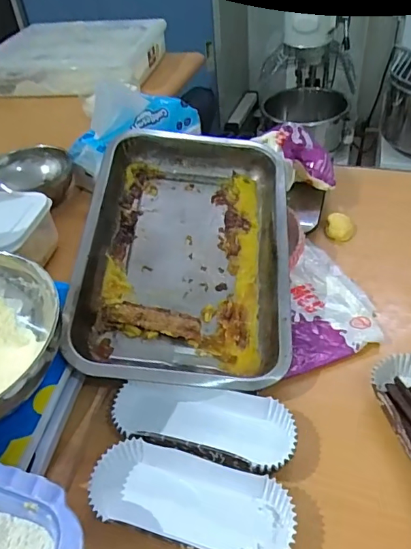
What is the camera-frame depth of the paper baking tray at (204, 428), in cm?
38.8
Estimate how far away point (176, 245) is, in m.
0.47
